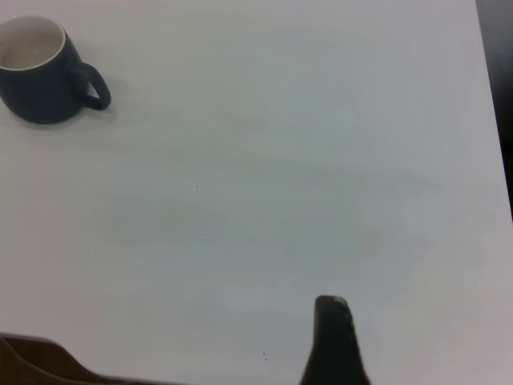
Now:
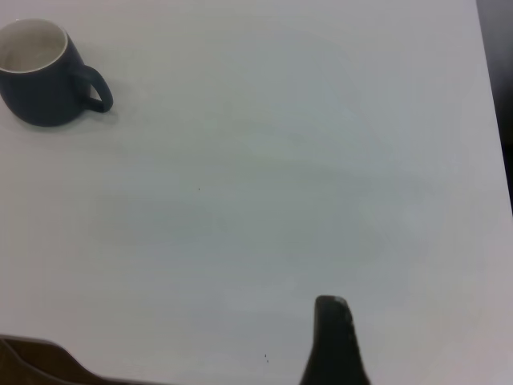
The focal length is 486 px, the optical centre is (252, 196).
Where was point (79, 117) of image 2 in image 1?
[77, 114]
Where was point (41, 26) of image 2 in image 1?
[39, 23]
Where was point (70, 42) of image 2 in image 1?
[67, 39]
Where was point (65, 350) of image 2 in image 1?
[63, 347]
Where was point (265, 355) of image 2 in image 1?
[263, 354]
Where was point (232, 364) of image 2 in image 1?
[230, 363]
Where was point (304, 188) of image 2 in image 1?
[303, 186]
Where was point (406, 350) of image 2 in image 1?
[405, 349]
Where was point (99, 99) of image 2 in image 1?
[97, 96]
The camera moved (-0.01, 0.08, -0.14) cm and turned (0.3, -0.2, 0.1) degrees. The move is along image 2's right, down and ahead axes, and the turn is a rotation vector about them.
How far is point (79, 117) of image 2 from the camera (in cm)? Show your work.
Match in image 1: (77, 114)
Lens distortion: small
Corrected for the turn = (77, 114) rotated by (-0.3, 0.2, -0.1) degrees = (79, 117)
Parallax in x = 79 - 79 = 0 px, too small to triangulate
Depth by eye ~ 56.5 cm
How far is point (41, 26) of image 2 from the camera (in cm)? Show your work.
Match in image 1: (39, 23)
Lens distortion: small
Corrected for the turn = (39, 23) rotated by (-0.3, 0.2, -0.1) degrees = (41, 26)
Parallax in x = 41 - 41 = 0 px, too small to triangulate
Depth by eye ~ 51.3 cm
